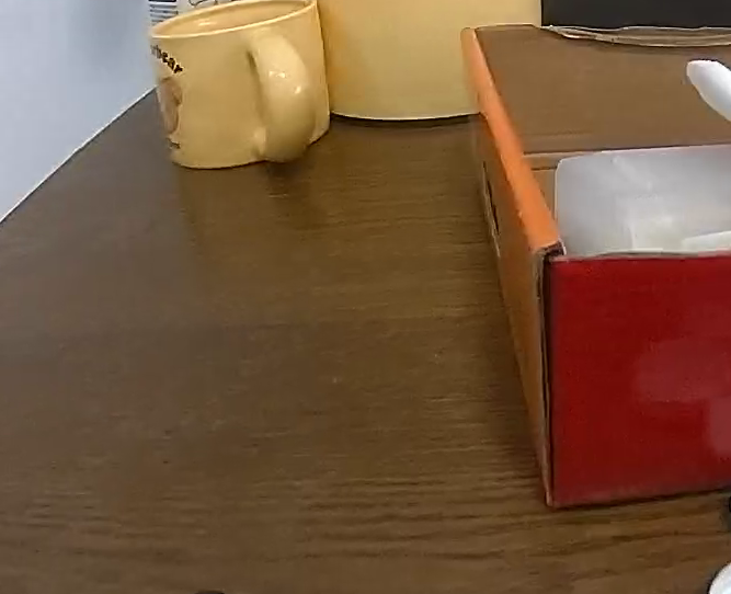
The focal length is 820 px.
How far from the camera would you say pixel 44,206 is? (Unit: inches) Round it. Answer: 17 in
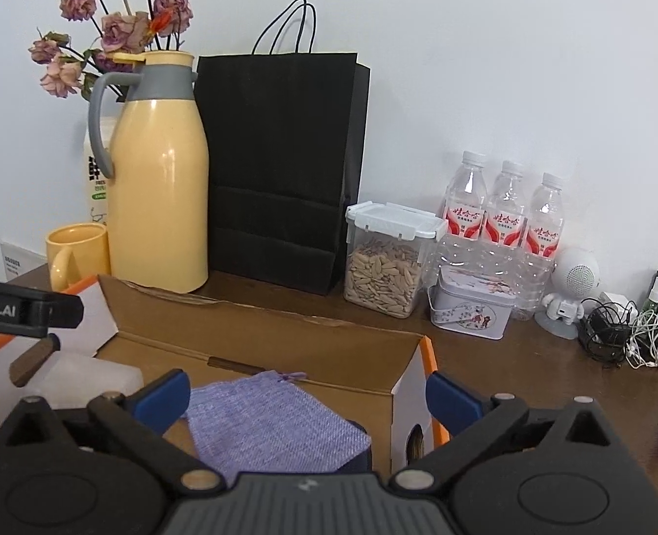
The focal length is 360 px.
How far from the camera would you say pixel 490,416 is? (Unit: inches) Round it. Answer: 3 in
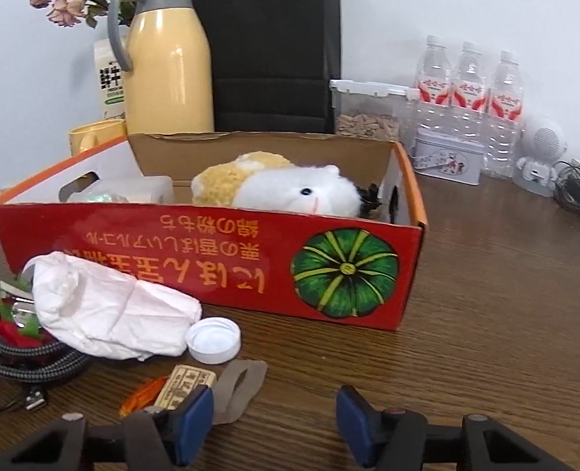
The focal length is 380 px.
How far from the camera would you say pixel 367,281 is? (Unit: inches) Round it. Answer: 8 in
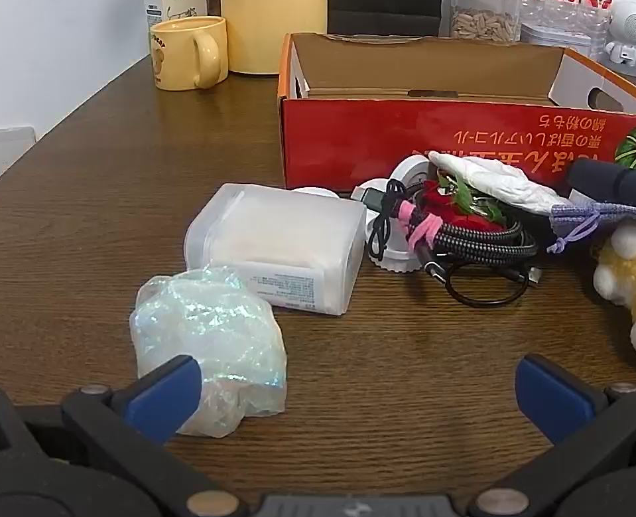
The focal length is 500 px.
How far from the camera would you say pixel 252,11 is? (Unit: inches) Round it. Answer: 21 in
